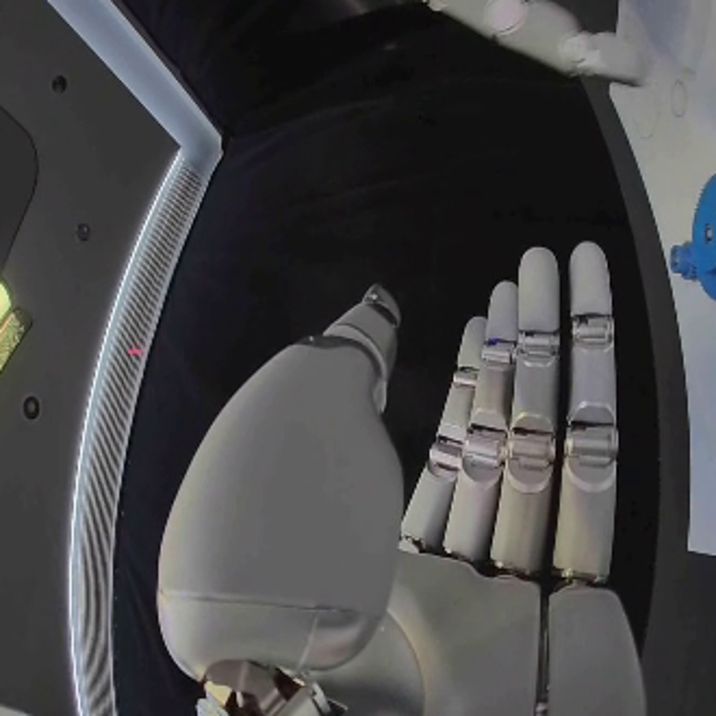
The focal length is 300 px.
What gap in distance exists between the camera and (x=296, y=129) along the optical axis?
43.21 inches

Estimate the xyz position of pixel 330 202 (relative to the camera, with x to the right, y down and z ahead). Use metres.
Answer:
(-0.088, -0.385, 0.882)

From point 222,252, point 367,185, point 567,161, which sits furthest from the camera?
point 222,252

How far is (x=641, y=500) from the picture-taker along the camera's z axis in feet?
1.111

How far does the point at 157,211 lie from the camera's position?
121.6 cm

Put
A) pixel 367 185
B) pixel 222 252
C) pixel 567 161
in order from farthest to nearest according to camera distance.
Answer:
pixel 222 252
pixel 367 185
pixel 567 161

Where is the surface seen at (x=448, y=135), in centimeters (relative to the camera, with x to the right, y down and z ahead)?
(25.7, -53.7, 77.4)

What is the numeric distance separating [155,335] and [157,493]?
565 millimetres

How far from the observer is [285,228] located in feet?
3.079

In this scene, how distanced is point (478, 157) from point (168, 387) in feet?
3.988

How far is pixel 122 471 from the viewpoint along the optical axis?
1018 mm

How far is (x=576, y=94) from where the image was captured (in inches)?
25.08

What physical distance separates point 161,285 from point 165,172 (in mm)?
506

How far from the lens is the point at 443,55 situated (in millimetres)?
888

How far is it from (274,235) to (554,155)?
2.857 ft

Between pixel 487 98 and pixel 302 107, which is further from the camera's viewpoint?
pixel 302 107

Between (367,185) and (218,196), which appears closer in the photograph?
(367,185)

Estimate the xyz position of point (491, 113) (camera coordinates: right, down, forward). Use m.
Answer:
(0.389, -0.604, 0.735)

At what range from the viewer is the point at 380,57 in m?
1.021

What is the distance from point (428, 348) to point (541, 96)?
0.765 meters

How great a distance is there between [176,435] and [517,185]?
47.75 inches

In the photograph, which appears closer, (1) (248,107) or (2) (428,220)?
(2) (428,220)

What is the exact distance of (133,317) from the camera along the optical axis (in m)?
1.118
